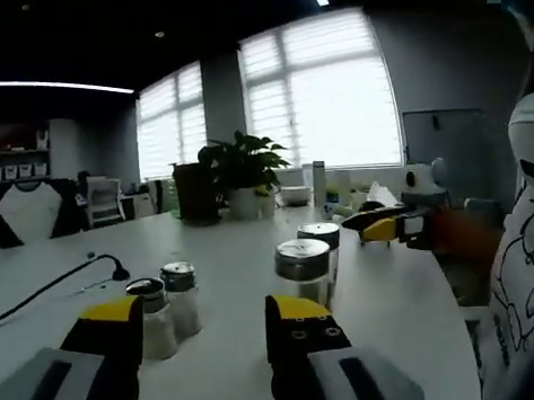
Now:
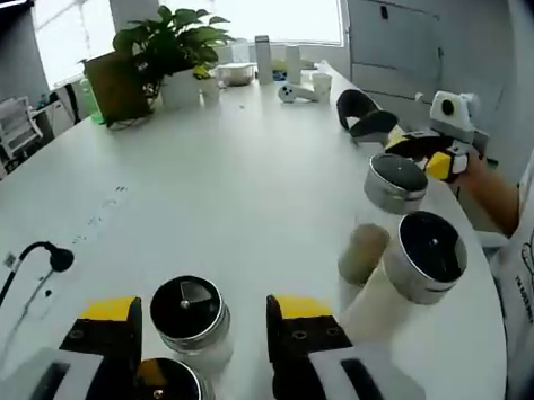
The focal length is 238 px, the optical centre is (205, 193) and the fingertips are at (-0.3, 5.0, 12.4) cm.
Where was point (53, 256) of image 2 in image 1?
[117, 270]
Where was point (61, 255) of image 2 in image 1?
[123, 270]
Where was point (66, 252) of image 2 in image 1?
[126, 271]
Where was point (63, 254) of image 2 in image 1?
[124, 270]
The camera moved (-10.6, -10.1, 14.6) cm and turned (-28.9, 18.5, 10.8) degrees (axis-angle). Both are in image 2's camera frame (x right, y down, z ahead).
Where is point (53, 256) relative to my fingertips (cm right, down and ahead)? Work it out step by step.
Same point in image 1: (117, 270)
Lens distortion: noticeable, but triangulation still works here
Without the rotation = (117, 270) rotated by (28.9, -18.5, -10.8) degrees = (29, 174)
Disparity in y = 174 - 256 = -82 px
Pixels from centre = 174 - 193 = -19 px
Depth = (focal length * move down - pixels from centre * move ahead) / disparity = (238 * (-10.1) - (-19) * 14.6) / (-82) = (-2403.8 - (-277.4)) / (-82) = -2126.4 / (-82) = 25.9 cm
Right of the camera ≈ -20.1 cm
Down from the camera ≈ 8.4 cm
Offset = (right, down, depth) - fingertips = (-20.1, 8.4, 25.9) - (-0.3, 5.0, 12.4) = (-19.8, 3.4, 13.5) cm
Would the fingertips close on that exact spot? no
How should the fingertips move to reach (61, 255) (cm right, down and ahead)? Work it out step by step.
Same point in image 1: (123, 270)
Lens distortion: noticeable, but triangulation still works here
Without the rotation = (123, 270) rotated by (28.9, -18.5, -10.8) degrees = (36, 173)
Disparity in y = 173 - 255 = -82 px
Pixels from centre = 173 - 193 = -20 px
Depth = (focal length * move down - pixels from centre * move ahead) / disparity = (238 * (-10.1) - (-20) * 14.6) / (-82) = (-2403.8 - (-292)) / (-82) = -2111.8 / (-82) = 25.8 cm
Right of the camera ≈ -18.6 cm
Down from the camera ≈ 8.0 cm
Offset = (right, down, depth) - fingertips = (-18.6, 8.0, 25.8) - (-0.3, 5.0, 12.4) = (-18.3, 3.0, 13.4) cm
Would the fingertips close on that exact spot? no
